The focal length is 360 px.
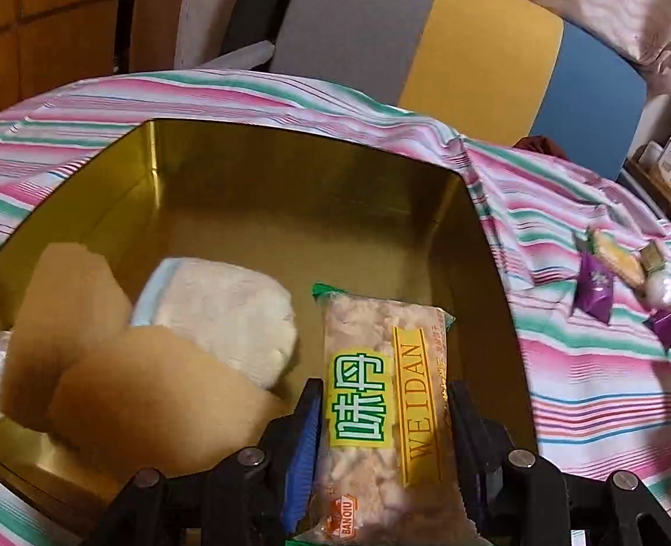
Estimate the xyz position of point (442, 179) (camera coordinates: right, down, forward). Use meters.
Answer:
(0.082, -0.074, 0.264)

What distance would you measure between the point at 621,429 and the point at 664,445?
0.196ft

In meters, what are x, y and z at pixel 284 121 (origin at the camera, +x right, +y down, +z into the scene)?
(-0.063, -0.174, 0.384)

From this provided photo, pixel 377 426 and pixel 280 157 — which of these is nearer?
pixel 377 426

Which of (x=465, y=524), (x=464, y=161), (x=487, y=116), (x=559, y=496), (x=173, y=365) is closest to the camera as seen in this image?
(x=559, y=496)

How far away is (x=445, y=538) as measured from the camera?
7.5cm

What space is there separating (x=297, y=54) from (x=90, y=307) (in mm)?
933

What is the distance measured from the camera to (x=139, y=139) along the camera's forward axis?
0.25 m

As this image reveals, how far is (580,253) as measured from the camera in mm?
328

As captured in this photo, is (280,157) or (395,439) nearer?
(395,439)

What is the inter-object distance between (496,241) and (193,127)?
27.4cm

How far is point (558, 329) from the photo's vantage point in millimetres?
212

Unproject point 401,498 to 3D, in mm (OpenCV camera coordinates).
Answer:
(16, 62, 83)

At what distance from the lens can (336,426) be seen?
0.325 ft

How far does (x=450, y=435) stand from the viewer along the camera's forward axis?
9.6 centimetres

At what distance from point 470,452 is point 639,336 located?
313 mm

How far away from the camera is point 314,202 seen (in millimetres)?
284

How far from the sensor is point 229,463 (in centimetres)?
7.3

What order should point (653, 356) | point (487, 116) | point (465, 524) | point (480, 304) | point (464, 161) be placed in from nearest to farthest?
point (465, 524), point (480, 304), point (653, 356), point (464, 161), point (487, 116)

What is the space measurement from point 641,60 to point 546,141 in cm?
64.6

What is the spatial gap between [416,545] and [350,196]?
25.4 centimetres

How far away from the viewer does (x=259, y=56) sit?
0.77 meters

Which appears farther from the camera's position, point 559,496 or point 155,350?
point 155,350
